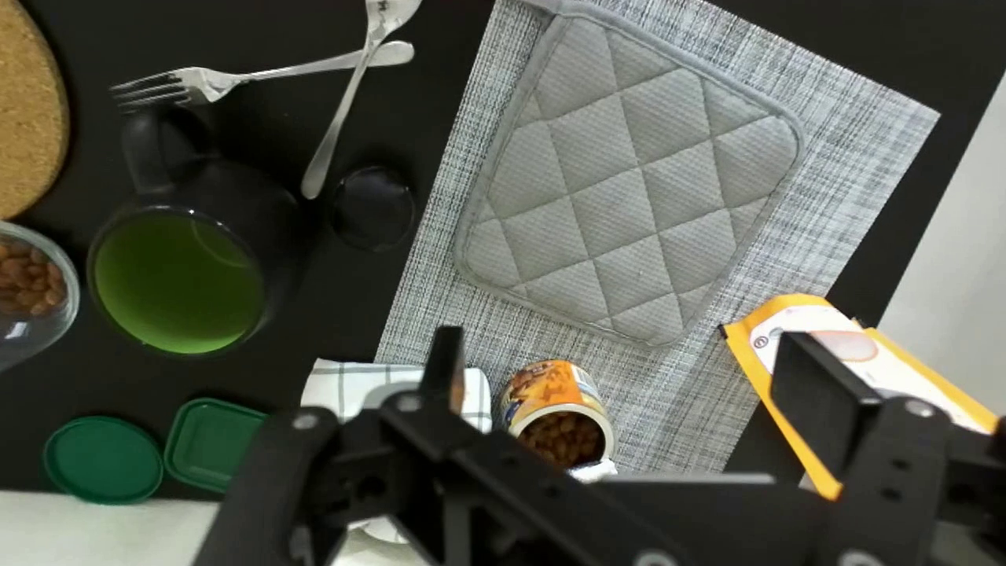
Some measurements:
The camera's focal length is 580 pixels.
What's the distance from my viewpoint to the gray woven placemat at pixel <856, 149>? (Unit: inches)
16.4 in.
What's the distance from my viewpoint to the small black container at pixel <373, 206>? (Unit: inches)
14.3 in.
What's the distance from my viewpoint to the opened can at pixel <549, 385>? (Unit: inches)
17.3 in.
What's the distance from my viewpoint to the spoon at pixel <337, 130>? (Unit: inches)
14.9 in.
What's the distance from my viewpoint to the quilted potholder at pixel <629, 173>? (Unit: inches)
15.8 in.
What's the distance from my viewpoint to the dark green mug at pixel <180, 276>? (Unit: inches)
13.9 in.
